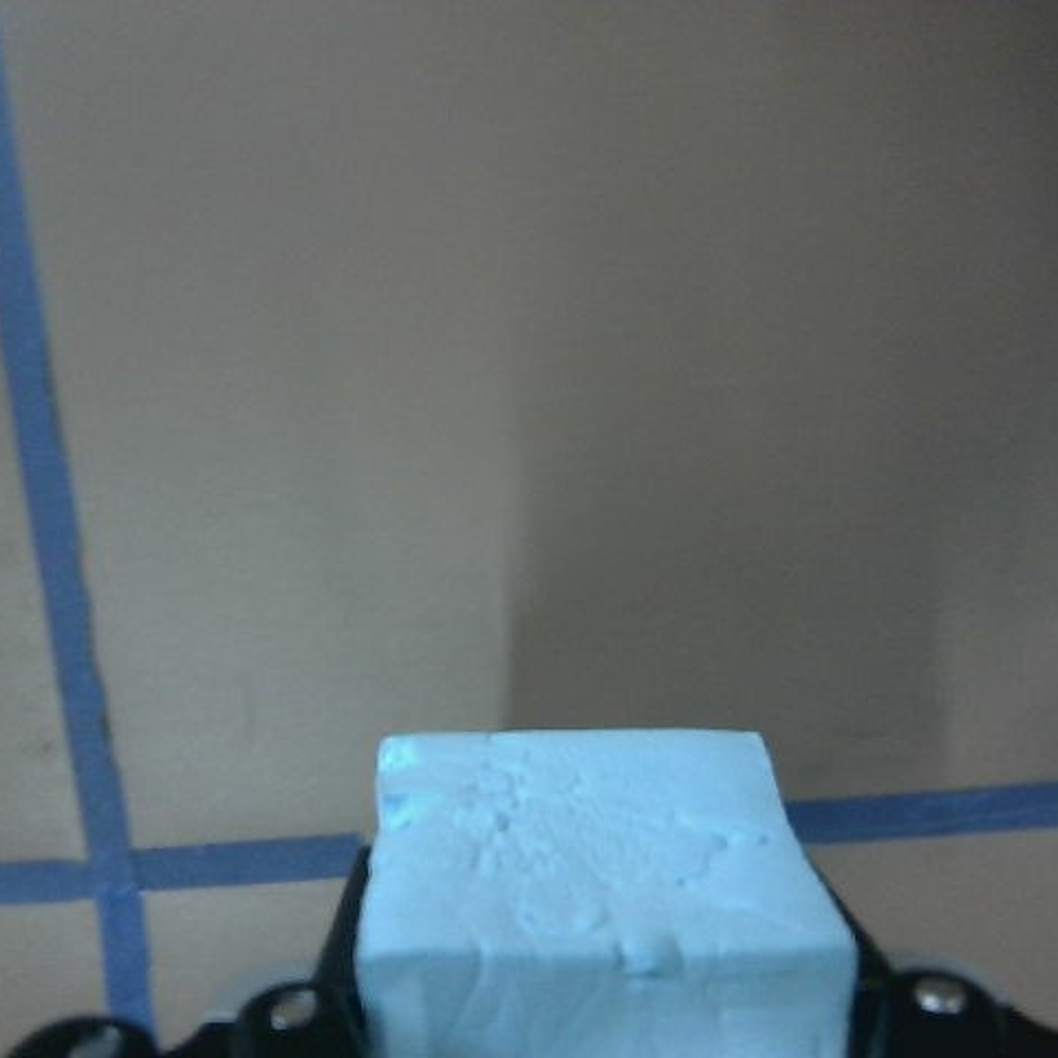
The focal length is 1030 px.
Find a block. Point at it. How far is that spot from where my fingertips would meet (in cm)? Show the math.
Where the fingertips would meet: pixel (578, 898), depth ≈ 16.0 cm
Block: pixel (589, 893), depth ≈ 12.4 cm
Ahead = object depth - fingertip depth = 12.4 - 16.0 = -3.6 cm
Right of the fingertips ≈ -0.1 cm
Down from the fingertips ≈ -1.3 cm
Total distance = √(ahead² + right² + down²) = √((-3.6)² + (-0.1)² + (-1.3)²) = 3.8 cm
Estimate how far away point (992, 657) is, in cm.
20.4
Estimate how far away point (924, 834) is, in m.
0.210
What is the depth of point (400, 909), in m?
0.121
